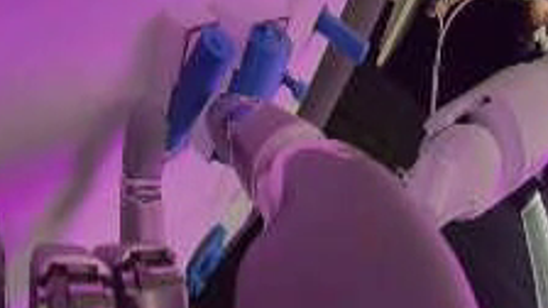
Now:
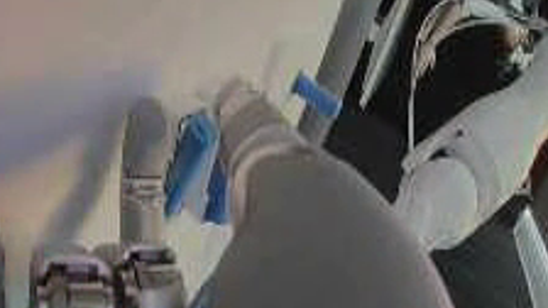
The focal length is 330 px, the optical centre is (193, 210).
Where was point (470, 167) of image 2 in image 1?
[496, 137]
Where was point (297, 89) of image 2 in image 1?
[320, 26]
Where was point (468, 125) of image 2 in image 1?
[495, 93]
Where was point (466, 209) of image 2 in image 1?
[488, 180]
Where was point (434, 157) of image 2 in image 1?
[458, 122]
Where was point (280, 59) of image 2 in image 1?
out of view
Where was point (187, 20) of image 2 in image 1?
out of view
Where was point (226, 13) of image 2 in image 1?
out of view
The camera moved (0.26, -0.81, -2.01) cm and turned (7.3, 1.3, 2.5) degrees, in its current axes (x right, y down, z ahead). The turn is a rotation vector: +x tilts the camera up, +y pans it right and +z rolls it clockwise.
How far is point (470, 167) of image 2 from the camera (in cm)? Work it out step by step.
In image 1: (496, 137)
Lens distortion: too large to triangulate
Depth by eye ≈ 31.6 cm
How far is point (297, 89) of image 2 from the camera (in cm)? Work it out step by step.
In image 1: (320, 26)
Lens distortion: too large to triangulate
Depth by eye ≈ 26.7 cm
